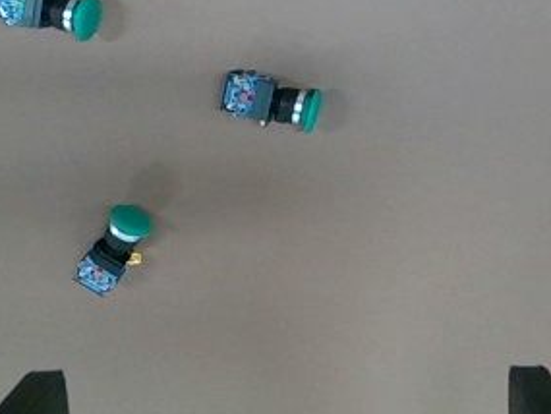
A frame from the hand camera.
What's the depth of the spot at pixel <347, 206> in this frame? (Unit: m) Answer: 0.663 m.
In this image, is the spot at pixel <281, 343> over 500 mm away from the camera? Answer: Yes.
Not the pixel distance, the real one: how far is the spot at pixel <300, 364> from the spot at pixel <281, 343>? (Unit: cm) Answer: 2.8 cm.
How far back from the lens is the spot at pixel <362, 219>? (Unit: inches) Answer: 26.2 in.
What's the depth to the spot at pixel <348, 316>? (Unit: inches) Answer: 27.5 in.
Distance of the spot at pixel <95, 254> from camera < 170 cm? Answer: Yes.
